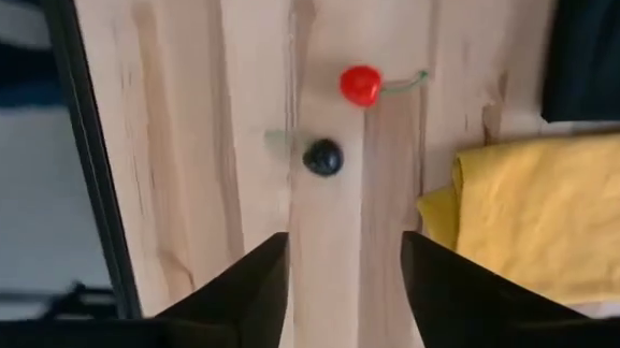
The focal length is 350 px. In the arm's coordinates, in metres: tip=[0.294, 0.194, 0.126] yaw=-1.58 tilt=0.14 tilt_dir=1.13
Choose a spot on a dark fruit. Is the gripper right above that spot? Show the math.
Dark fruit: at (323, 159)
Where the gripper would land: (358, 155)
Error right in the image: about -0.021 m
Error up in the image: about 0.001 m
Image right, in the arm's axes = (cos(yaw), sin(yaw)) = (cos(-1.58), sin(-1.58)) = (-0.009, -1.000)
Image up, in the arm's axes = (-sin(yaw), cos(yaw)) = (1.000, -0.009)
Move = error right * image right + error up * image up = -0.021 * (-0.009, -1.000) + 0.001 * (1.000, -0.009) = (0.001, 0.021) m
New position = tip + move = (0.294, 0.194) + (0.001, 0.021) = (0.295, 0.215) m
Distance to move = sqrt(0.001^2 + 0.021^2) = 0.021 m
Lined up (within 0.02 m)? 0.021 >= 0.02, so no
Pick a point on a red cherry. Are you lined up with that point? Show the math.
Red cherry: at (359, 84)
Where the gripper would land: (358, 155)
Error right in the image: about 0.000 m
Error up in the image: about 0.046 m
Image right, in the arm's axes = (cos(yaw), sin(yaw)) = (cos(-1.58), sin(-1.58)) = (-0.009, -1.000)
Image up, in the arm's axes = (-sin(yaw), cos(yaw)) = (1.000, -0.009)
Move = error right * image right + error up * image up = 0.000 * (-0.009, -1.000) + 0.046 * (1.000, -0.009) = (0.046, 0.000) m
New position = tip + move = (0.294, 0.194) + (0.046, 0.000) = (0.340, 0.194) m
Distance to move = sqrt(0.046^2 + 0.000^2) = 0.046 m
Lined up (within 0.02 m)? 0.046 >= 0.02, so no
